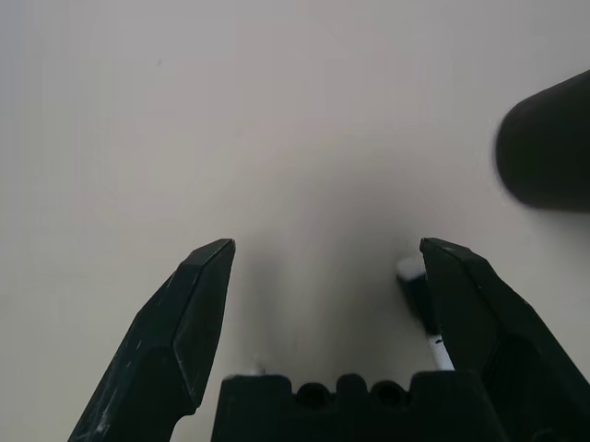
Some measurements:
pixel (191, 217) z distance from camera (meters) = 0.167
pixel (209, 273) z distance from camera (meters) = 0.099
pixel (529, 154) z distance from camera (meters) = 0.170
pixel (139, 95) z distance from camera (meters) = 0.161
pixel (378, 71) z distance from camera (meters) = 0.176
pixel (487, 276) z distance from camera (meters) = 0.092
